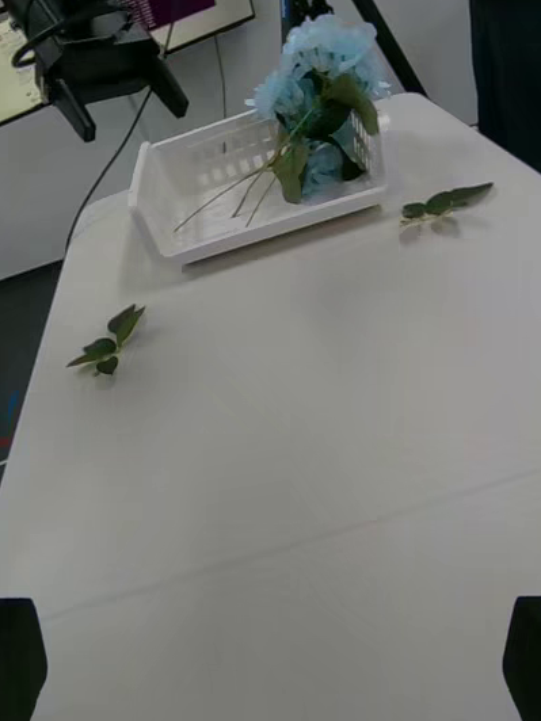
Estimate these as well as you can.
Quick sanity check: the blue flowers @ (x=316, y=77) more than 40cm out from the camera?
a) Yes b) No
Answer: a) Yes
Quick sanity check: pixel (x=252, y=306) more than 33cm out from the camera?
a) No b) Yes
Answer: b) Yes
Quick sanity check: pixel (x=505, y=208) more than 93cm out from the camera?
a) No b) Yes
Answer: a) No
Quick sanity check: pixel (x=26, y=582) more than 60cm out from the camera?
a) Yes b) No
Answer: b) No
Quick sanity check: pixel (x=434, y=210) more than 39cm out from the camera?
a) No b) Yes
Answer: b) Yes
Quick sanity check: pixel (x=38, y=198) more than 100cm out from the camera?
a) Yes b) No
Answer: a) Yes
